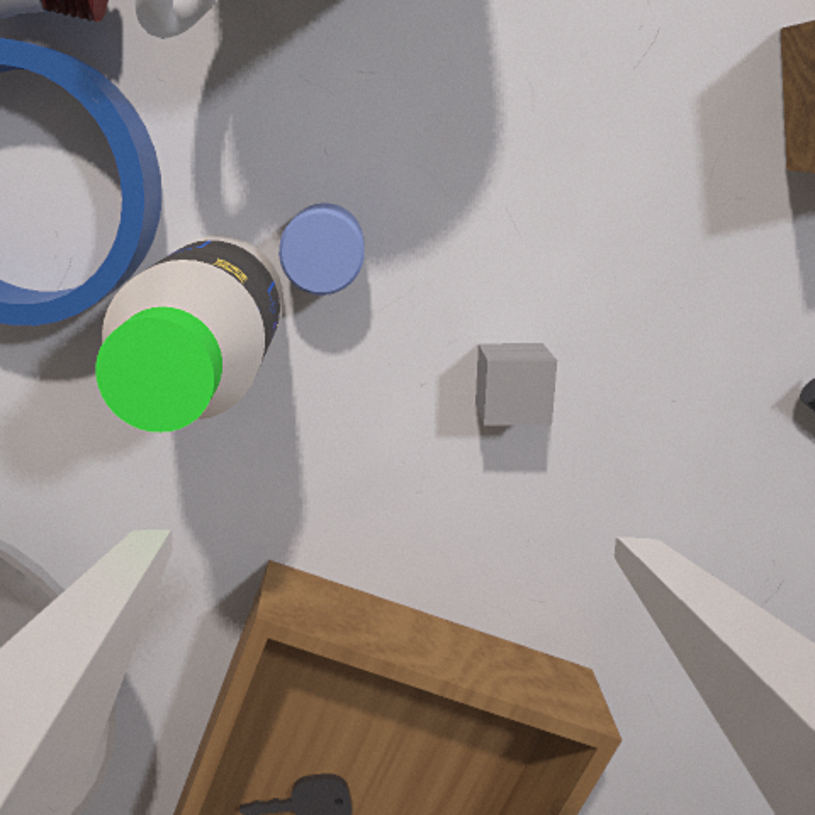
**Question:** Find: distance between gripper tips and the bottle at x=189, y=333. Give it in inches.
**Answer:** 3.3 in.

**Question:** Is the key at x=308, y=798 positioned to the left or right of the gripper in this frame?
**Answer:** Left.

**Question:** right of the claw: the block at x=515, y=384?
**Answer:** Yes.

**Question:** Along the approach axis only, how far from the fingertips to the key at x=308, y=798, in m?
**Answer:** 0.175 m.

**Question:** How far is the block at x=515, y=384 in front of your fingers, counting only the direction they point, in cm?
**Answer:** 14.3 cm.

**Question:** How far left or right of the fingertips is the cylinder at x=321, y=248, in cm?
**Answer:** Left by 1.5 cm.

